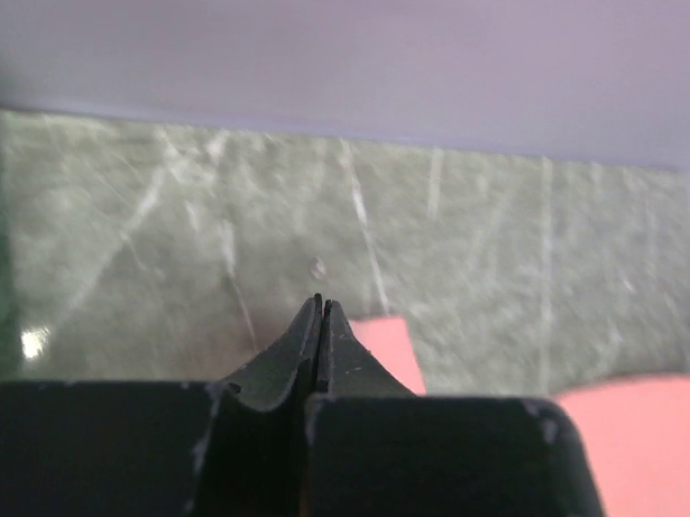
Is the gap between the camera and the spot at pixel 371,305 smaller than 5 inches? Reply YES or NO.
NO
Along the viewing direction, how far away is the spot at pixel 305,54 in inches?
About 8.1 inches
Is the spot at pixel 272,113 out past 20 inches from the camera? Reply YES or NO.
NO
What depth would a depth sensor at the camera report for the spot at pixel 635,252 in inches?
About 20.1 inches
So how far is the spot at pixel 635,252 from the spot at pixel 305,54 in inches?
About 18.9 inches
Where along the depth axis is the spot at pixel 292,59, counting from the camera in inches?
About 8.2 inches
